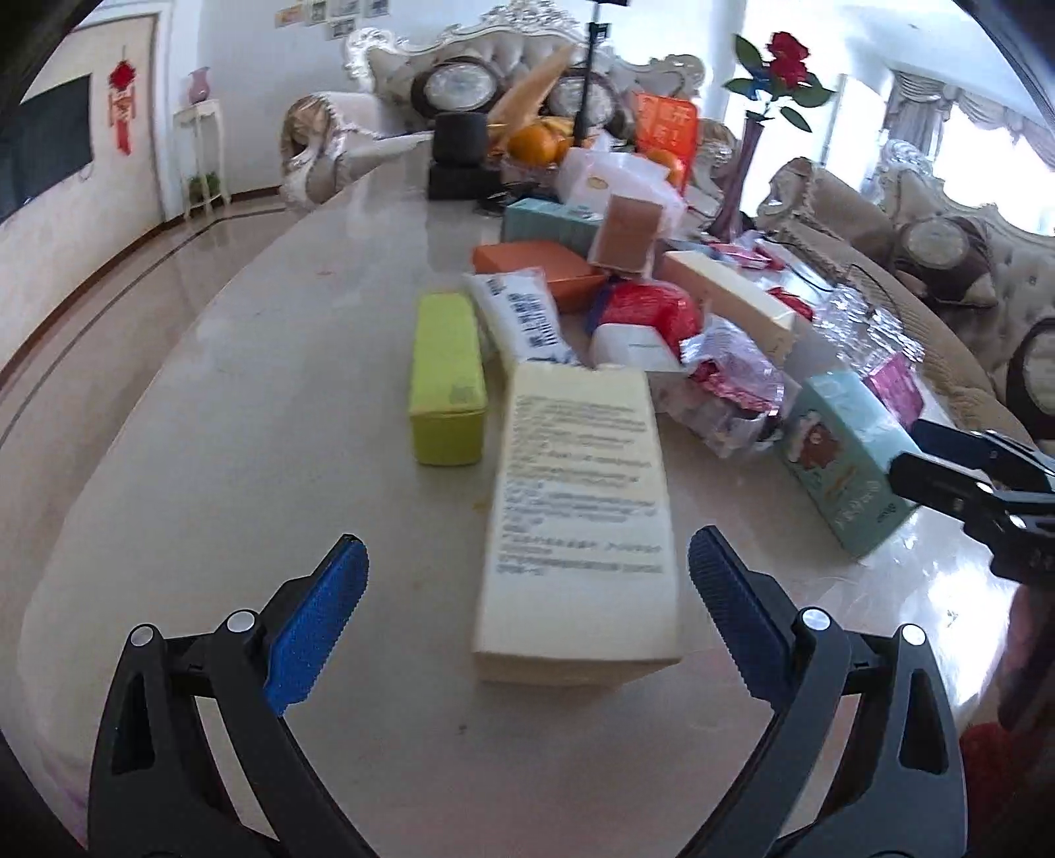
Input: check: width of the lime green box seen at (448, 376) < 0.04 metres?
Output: Yes
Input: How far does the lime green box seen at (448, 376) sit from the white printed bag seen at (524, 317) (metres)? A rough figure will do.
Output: I get 0.06 metres.
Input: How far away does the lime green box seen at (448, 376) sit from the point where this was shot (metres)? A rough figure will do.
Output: 0.16 metres from the camera.
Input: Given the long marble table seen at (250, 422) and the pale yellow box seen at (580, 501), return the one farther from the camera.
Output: The long marble table is the more distant one.
